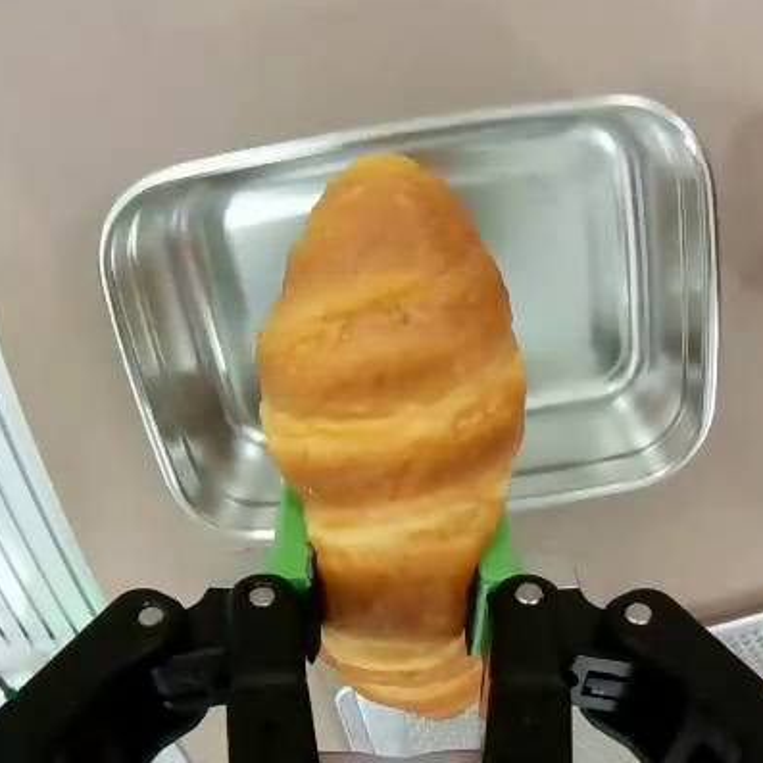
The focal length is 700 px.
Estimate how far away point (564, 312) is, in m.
0.256
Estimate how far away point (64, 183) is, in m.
0.248
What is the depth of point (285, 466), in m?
0.116
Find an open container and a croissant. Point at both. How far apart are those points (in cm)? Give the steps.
Open container: at (617, 225), depth ~ 24.2 cm
Croissant: at (391, 400), depth ~ 10.6 cm
Gap across the image ~ 9.3 cm
Depth gap = 24.2 - 10.6 = 13.6 cm
Straight-line distance = sqrt(gap across the image**2 + depth gap**2) = sqrt(9.3**2 + 13.6**2) = 16.5 cm
